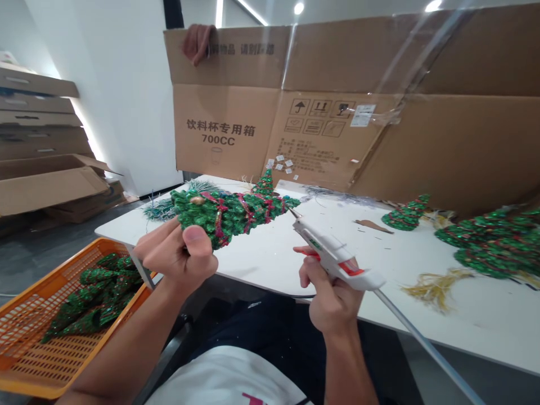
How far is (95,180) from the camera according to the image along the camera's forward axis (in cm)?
94.6

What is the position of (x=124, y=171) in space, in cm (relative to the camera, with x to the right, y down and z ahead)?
(-142.3, -41.0, 150.4)

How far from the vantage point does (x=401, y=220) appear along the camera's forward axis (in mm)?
690

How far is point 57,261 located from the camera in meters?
0.886

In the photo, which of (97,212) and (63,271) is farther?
(97,212)

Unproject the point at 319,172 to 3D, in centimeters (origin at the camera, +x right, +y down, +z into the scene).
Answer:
(20.1, -16.9, 78.4)

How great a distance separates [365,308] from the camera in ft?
1.304

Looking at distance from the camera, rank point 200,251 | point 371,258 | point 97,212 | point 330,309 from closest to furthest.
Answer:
1. point 200,251
2. point 330,309
3. point 371,258
4. point 97,212

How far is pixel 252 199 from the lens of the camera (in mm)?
211

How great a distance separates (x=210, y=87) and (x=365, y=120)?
60.6 centimetres

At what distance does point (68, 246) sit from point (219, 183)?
4.116 feet

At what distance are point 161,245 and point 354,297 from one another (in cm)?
21.8

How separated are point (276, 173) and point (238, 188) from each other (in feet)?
0.649

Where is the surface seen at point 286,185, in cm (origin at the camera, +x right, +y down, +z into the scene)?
(7.5, -11.6, 92.2)

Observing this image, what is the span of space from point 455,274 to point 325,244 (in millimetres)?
521

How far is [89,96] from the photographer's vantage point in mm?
1096

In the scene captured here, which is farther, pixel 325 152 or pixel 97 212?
pixel 97 212

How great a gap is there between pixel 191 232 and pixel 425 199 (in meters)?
0.750

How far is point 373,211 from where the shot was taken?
0.802m

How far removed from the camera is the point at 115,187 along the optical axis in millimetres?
1437

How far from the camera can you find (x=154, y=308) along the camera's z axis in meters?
0.194

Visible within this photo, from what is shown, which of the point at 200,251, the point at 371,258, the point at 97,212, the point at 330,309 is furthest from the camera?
the point at 97,212
